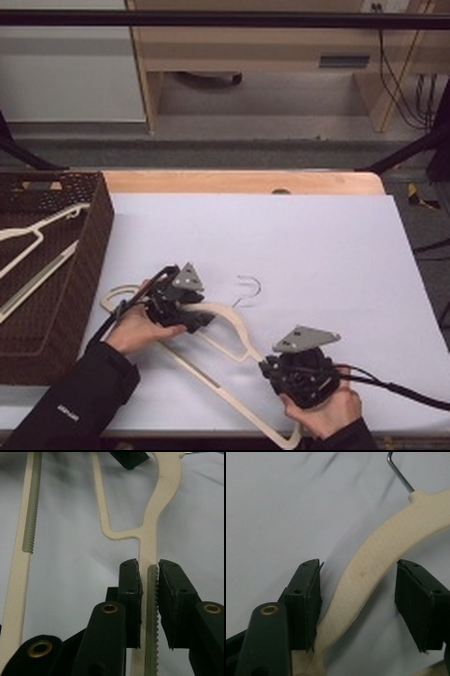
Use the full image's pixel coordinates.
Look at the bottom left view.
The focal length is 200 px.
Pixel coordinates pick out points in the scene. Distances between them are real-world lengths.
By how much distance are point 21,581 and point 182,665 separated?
107 millimetres

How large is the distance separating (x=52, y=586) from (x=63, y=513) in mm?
70

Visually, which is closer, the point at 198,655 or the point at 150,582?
the point at 198,655

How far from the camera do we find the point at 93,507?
0.614 ft

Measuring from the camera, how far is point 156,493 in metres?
0.117

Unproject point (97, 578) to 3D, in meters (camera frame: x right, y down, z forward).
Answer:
(-0.011, 0.011, 0.157)

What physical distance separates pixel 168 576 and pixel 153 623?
2.2 centimetres

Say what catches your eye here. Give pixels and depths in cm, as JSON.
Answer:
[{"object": "ribbed bar", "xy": [150, 587], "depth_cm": 9.3}]

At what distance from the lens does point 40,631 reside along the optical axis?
147 mm

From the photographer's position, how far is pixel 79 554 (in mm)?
169

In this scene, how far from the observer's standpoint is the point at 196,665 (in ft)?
0.217

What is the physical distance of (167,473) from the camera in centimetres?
12.2

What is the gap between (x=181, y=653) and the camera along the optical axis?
0.127 meters

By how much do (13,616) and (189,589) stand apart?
0.265 feet

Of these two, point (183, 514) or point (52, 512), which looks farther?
point (52, 512)

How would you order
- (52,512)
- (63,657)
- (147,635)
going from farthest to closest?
(52,512) → (147,635) → (63,657)

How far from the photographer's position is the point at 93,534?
6.89 inches

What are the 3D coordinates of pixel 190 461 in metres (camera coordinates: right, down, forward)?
(0.078, -0.102, 0.195)
